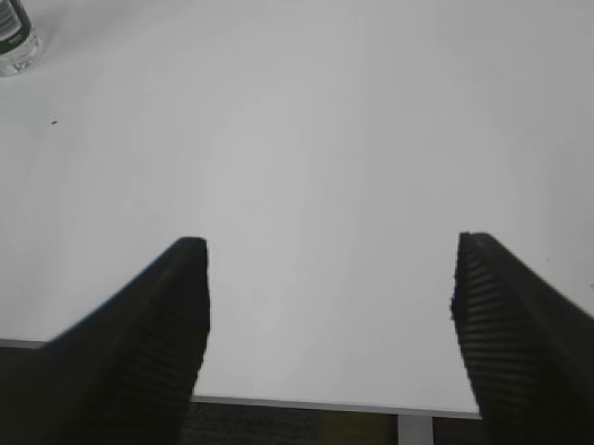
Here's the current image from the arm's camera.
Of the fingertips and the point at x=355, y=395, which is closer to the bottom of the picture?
The point at x=355, y=395 is closer to the bottom edge than the fingertips.
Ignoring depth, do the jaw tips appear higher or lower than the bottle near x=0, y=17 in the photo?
The jaw tips are lower in the photo.
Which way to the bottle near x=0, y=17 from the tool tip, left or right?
That's left.
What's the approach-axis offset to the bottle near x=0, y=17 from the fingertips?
I'd say 0.327 meters.
